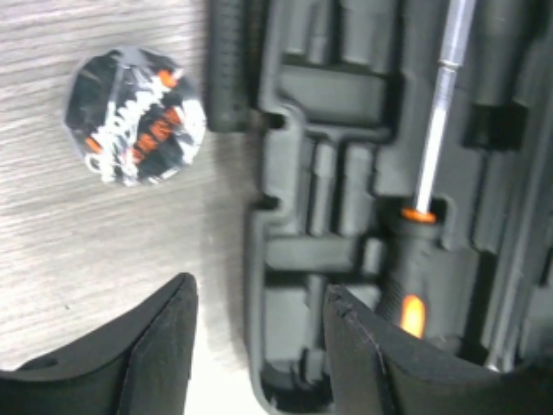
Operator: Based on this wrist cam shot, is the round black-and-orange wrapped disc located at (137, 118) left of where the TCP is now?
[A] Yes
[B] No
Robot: [A] Yes
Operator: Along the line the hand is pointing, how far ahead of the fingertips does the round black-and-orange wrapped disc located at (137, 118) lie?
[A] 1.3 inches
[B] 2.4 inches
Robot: [B] 2.4 inches
